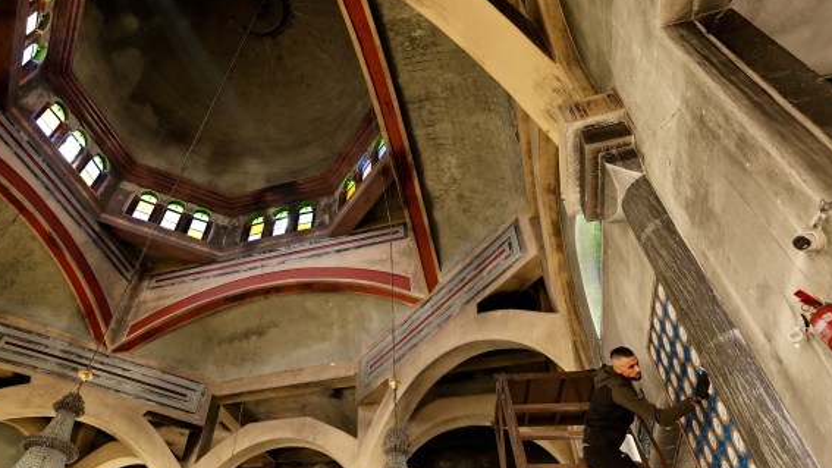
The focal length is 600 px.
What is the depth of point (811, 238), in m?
1.921
